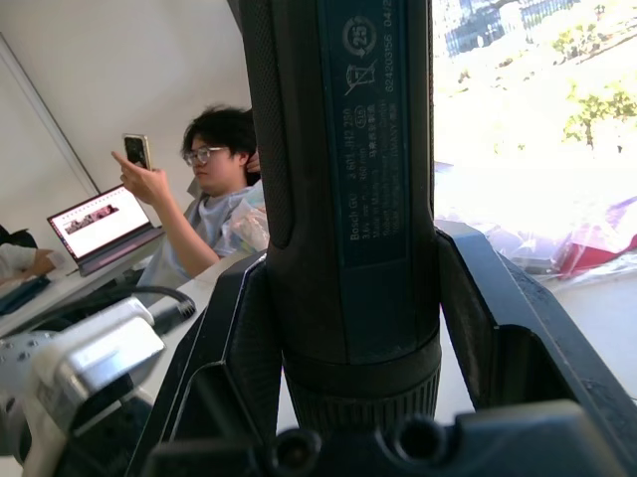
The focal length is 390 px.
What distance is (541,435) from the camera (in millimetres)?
43

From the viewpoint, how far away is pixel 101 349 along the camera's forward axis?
0.490 feet

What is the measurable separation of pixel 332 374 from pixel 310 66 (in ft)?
0.19

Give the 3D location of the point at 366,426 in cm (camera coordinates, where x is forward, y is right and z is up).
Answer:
(8.4, 1.0, -4.2)

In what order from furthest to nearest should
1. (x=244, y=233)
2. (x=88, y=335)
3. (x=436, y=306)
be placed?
(x=244, y=233) → (x=88, y=335) → (x=436, y=306)

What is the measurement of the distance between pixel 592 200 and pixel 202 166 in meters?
0.80

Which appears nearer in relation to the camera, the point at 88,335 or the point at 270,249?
the point at 270,249

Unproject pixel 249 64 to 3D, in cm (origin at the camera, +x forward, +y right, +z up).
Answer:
(6.6, -1.2, 2.9)

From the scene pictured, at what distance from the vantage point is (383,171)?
66mm

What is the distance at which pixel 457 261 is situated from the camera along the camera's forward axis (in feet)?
0.23

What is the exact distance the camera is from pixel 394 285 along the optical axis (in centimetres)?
7.4

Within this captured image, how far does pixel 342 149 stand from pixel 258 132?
17 millimetres

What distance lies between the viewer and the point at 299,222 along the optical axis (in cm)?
6.9

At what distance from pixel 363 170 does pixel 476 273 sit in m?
0.03

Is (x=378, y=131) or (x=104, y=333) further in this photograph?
(x=104, y=333)

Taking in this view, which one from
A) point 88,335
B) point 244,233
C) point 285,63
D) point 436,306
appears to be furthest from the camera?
point 244,233

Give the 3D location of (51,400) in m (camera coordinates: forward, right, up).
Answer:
(0.144, -0.100, -0.062)

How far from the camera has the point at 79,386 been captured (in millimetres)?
143

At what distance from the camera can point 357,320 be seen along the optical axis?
7.5 cm

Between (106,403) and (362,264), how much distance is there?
15.5cm

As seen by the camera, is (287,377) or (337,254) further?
(287,377)

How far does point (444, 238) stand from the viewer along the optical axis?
7.7 cm
